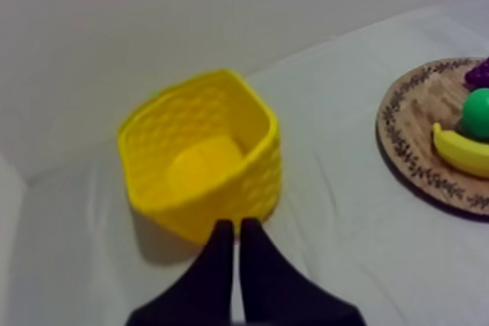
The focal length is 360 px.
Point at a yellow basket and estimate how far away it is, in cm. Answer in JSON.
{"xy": [198, 137], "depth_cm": 59.2}
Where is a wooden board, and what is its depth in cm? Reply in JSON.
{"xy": [426, 95], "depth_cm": 49.4}
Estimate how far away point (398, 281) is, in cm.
32.6
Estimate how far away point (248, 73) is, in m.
0.72
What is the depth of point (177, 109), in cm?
55.6
